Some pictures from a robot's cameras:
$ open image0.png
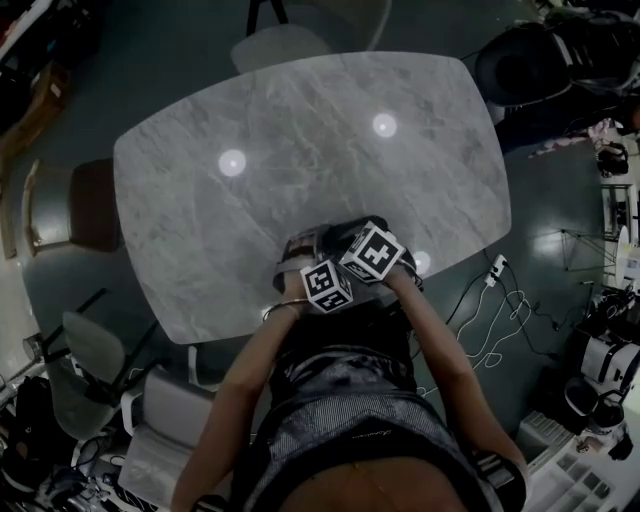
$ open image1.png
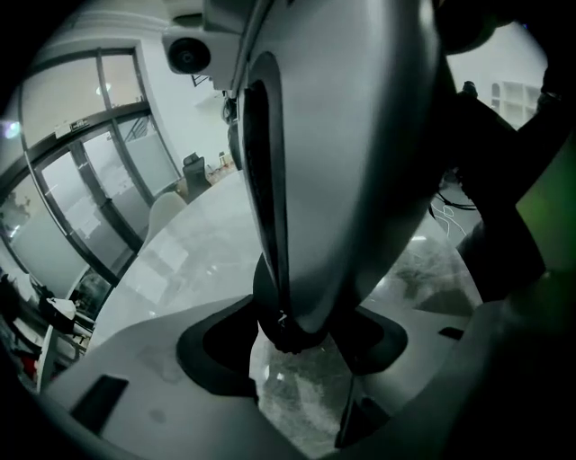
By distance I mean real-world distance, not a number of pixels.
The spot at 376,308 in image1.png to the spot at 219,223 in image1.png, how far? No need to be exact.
Going straight from the spot at 376,308 in image1.png to the spot at 219,223 in image1.png covers 302 millimetres.
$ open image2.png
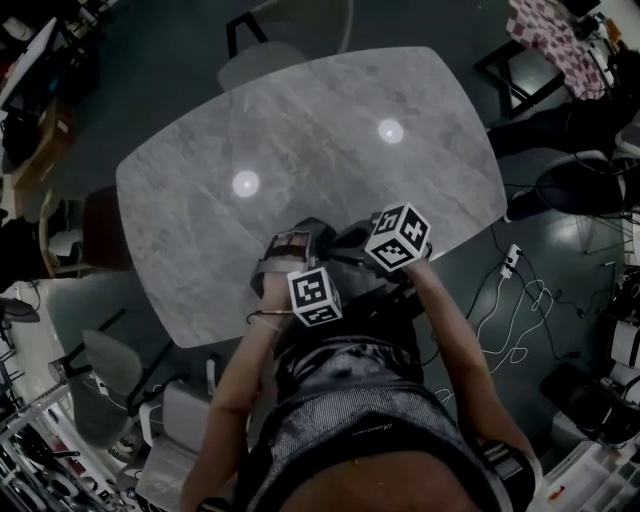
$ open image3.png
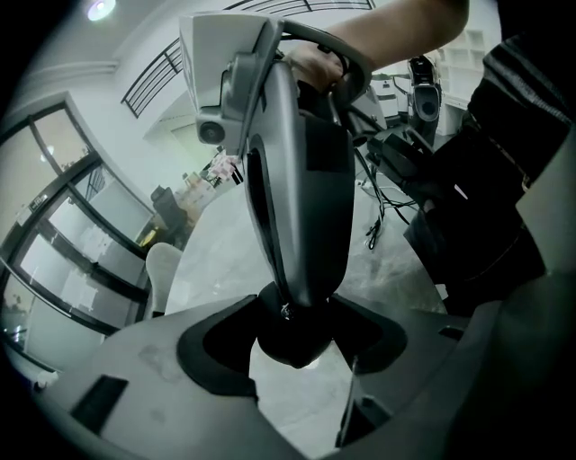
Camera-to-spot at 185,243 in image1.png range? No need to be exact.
From the lens, the spot at 185,243 in image1.png is about 245 millimetres away.
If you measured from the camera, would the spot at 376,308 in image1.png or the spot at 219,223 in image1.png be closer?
Out of the spot at 376,308 in image1.png and the spot at 219,223 in image1.png, closest to the camera is the spot at 376,308 in image1.png.
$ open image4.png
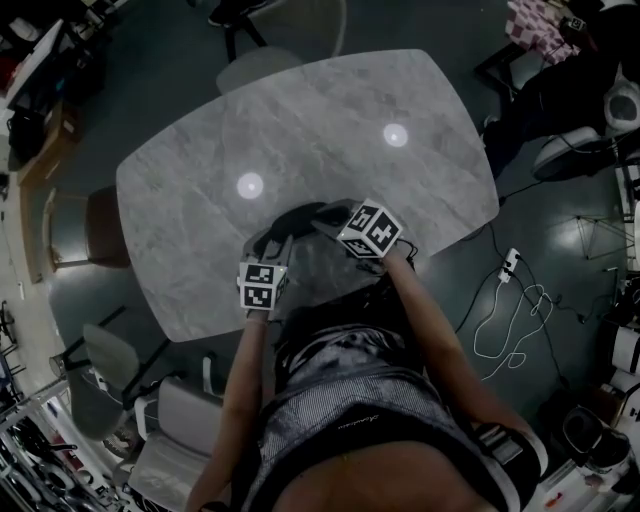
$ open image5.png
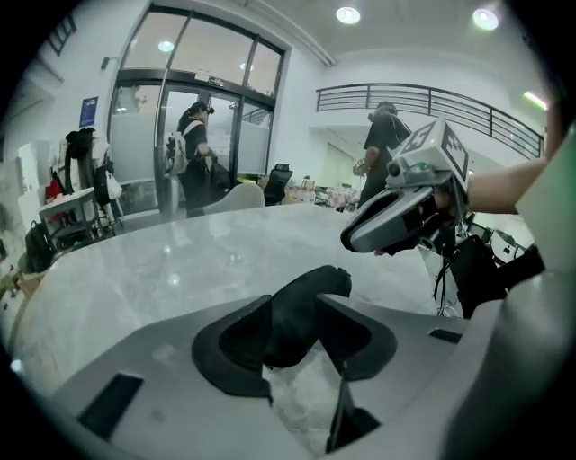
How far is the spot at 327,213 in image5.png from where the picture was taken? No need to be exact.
Looking through the camera, the spot at 327,213 in image5.png is about 681 millimetres away.
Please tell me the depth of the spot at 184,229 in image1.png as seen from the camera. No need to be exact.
Seen from the camera, the spot at 184,229 in image1.png lies at a depth of 301 millimetres.
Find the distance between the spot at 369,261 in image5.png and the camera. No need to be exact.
Measured from the camera, the spot at 369,261 in image5.png is 326 millimetres away.
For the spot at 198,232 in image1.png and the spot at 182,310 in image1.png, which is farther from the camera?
Comparing the spot at 182,310 in image1.png and the spot at 198,232 in image1.png, the more distant object is the spot at 198,232 in image1.png.
